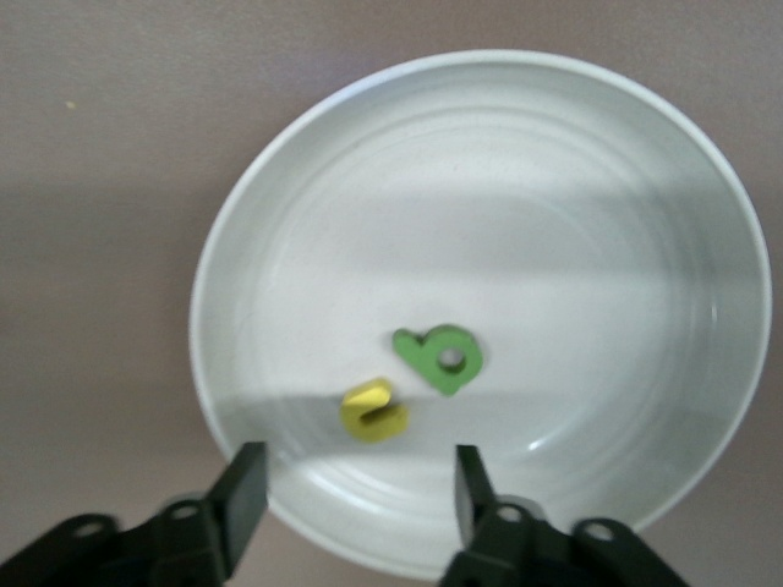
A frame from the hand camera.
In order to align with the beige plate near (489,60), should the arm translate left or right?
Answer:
right
